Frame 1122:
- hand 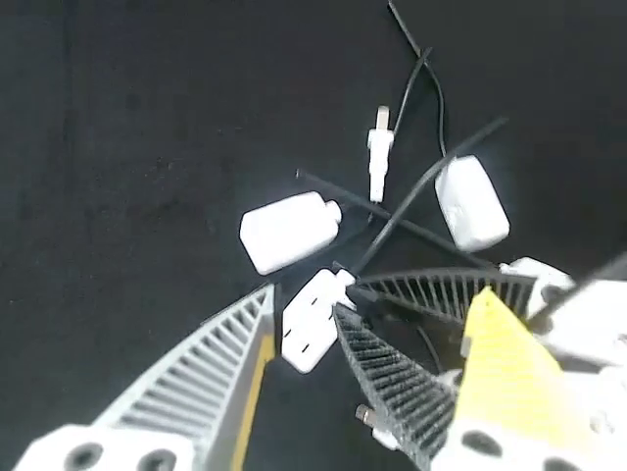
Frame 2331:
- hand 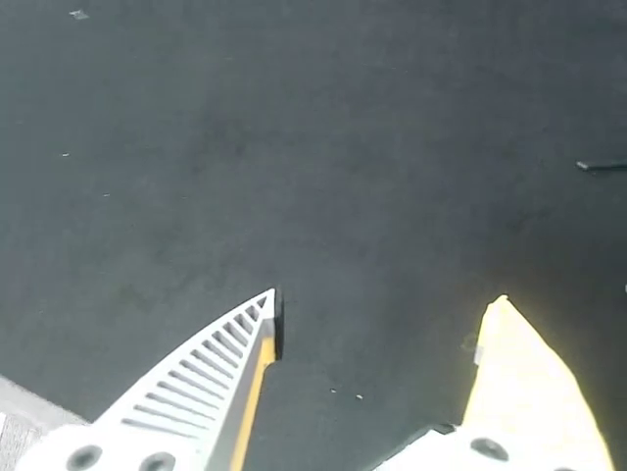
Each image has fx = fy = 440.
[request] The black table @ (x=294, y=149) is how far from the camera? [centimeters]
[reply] 25.9cm.
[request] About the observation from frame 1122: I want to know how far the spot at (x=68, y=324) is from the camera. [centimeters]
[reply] 24.3cm.
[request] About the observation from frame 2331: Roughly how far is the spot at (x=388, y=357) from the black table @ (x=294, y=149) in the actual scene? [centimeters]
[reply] 12.9cm.
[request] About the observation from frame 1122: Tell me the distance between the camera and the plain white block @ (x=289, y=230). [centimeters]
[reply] 24.5cm.
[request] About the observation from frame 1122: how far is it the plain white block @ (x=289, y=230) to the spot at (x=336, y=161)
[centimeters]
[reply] 6.2cm.
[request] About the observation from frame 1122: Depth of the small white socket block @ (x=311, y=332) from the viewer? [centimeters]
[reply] 24.8cm.
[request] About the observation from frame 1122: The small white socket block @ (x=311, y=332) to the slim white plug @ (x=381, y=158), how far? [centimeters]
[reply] 11.0cm.
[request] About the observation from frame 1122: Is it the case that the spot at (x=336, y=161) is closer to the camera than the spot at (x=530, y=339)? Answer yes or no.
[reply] No.
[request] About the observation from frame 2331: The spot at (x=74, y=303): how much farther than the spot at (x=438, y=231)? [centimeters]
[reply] 5.7cm.
